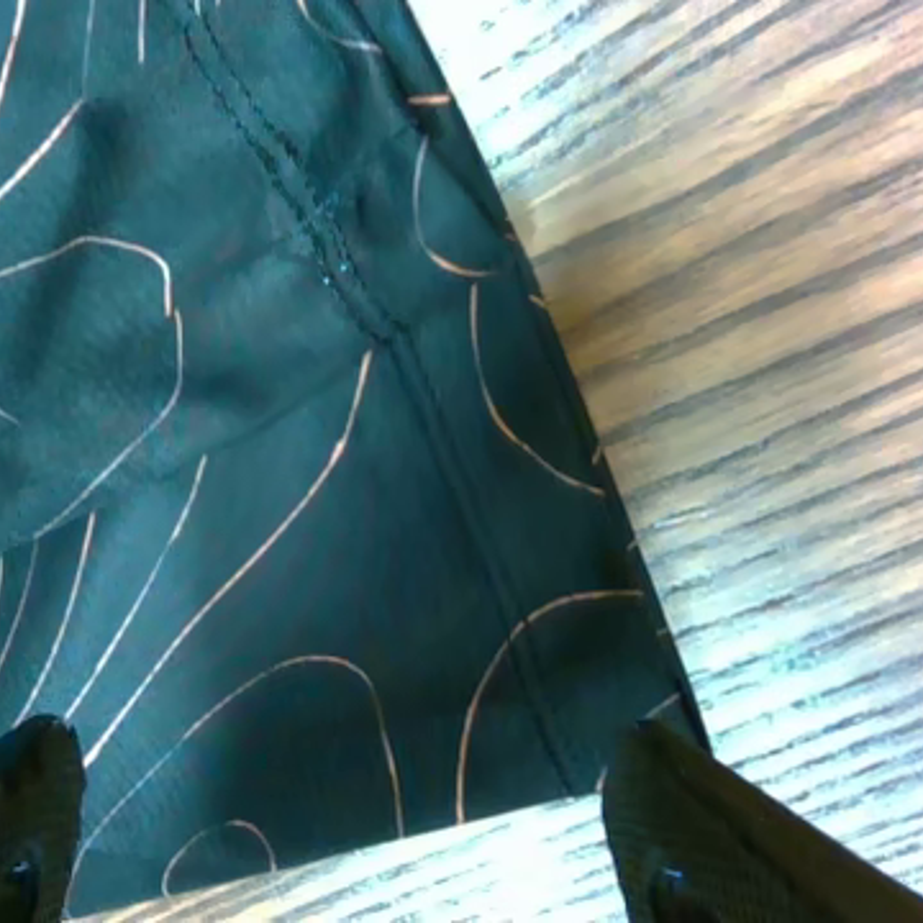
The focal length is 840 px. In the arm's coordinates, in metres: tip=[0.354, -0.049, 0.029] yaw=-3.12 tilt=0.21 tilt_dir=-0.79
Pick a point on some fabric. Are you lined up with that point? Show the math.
Fabric: at (55, 408)
Where the gripper would land: (375, 620)
Offset right in the image ≈ -0.051 m
Offset up in the image ≈ 0.031 m
Image right, in the arm's axes = (cos(yaw), sin(yaw)) = (cos(-3.12), sin(-3.12)) = (-1.000, -0.022)
Image up, in the arm's axes = (-sin(yaw), cos(yaw)) = (0.022, -1.000)
Move = offset right · image right + offset up · image up = -0.051 · (-1.000, -0.022) + 0.031 · (0.022, -1.000) = (0.052, -0.030) m
Target = tip + move = (0.354, -0.049) + (0.052, -0.030) = (0.406, -0.079) m
Length of the move = √(0.052² + (-0.030)²) = 0.060 m
Lined up (within 0.02 m)? 0.060 ≥ 0.02, so no
